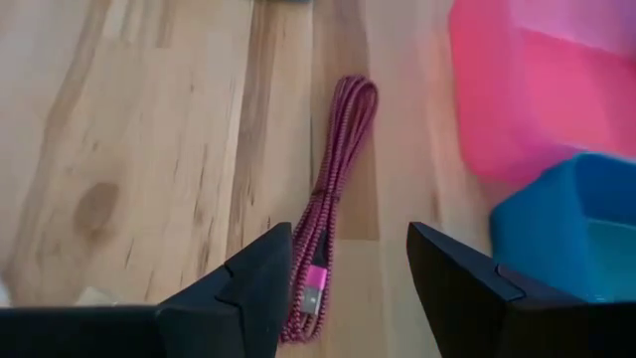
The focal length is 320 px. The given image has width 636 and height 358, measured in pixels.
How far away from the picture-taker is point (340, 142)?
0.652 ft

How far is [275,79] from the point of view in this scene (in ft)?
0.713

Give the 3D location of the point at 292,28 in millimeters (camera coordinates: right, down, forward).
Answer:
(-23, -111, 237)

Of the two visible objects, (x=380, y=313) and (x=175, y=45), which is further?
(x=175, y=45)

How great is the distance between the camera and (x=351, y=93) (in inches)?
8.30

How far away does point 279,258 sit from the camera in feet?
0.281

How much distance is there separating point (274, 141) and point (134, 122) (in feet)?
0.263

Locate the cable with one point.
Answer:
[332, 199]

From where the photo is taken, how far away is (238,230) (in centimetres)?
17.6

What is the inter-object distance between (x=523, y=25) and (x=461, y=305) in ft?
1.101

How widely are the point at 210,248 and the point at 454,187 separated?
0.161 m

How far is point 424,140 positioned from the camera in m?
0.230

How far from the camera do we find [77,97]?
0.592 ft

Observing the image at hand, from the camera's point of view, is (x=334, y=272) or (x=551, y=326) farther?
(x=334, y=272)

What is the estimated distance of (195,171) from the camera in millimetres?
182

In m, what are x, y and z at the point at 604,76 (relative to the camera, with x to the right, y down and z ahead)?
(0.272, -0.101, 0.311)

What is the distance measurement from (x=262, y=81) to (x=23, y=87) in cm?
13.1

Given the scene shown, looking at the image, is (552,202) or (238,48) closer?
(552,202)
